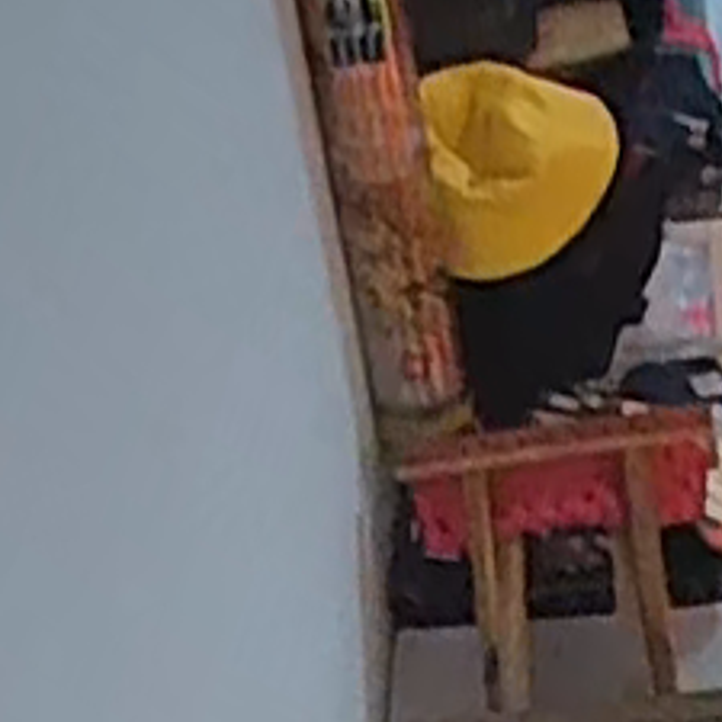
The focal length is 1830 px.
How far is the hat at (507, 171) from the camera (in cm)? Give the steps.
Edges: (488, 60), (488, 283)
Actual size ≈ 20.0 cm
Size in the image = 283 - 60 = 223 px
Distance = focal length · actual size / size in the image = 1830 · 20.0 / 223 = 164.1 cm
